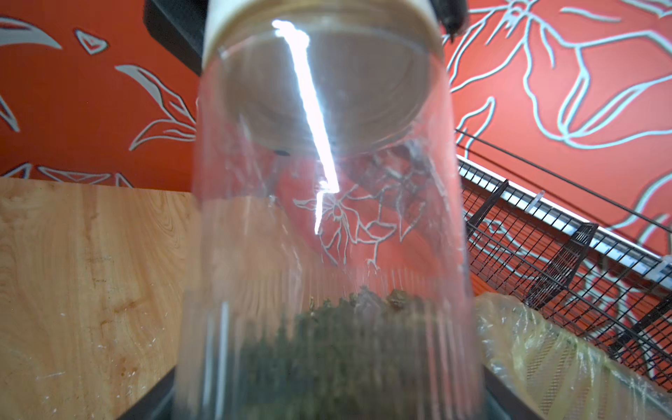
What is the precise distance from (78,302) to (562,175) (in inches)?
29.18

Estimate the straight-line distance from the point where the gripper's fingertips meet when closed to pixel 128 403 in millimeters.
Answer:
320

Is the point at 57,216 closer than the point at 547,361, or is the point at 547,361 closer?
the point at 547,361

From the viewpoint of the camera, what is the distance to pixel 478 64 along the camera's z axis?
463 millimetres

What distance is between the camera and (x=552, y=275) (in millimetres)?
381

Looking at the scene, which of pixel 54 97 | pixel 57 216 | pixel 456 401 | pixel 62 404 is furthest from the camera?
pixel 54 97

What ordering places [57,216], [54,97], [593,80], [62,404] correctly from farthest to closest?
1. [54,97]
2. [57,216]
3. [593,80]
4. [62,404]

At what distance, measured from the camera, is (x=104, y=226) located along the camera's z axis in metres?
0.436

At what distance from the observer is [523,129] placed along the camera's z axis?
41.5 centimetres

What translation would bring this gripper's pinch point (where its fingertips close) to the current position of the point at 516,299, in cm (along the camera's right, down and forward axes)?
(20.2, 4.4, 15.8)

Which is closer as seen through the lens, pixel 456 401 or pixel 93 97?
pixel 456 401

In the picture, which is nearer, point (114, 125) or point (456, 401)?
point (456, 401)

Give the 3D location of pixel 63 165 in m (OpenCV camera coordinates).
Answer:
(-0.563, -0.079, 0.498)

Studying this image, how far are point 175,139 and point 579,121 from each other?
0.831 metres

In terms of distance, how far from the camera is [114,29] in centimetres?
44.7

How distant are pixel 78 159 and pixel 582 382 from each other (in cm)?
88.4

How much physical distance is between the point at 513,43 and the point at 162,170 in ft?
2.728

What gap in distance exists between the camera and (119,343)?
0.993 ft

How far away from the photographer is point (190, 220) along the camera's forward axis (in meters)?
0.565

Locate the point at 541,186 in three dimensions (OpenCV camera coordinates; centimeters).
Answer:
(36.0, -2.9, 39.8)

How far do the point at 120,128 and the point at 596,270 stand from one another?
0.926m

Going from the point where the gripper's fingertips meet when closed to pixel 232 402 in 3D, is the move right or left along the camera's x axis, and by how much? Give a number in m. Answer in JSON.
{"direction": "left", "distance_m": 0.020}

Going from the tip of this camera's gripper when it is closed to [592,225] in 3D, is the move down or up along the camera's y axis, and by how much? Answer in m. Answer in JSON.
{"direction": "up", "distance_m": 0.026}

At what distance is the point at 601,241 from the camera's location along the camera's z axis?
336mm

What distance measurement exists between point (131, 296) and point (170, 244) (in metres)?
0.132

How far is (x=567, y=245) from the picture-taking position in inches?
14.34

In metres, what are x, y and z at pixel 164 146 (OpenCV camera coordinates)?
(-0.422, -0.139, 0.603)
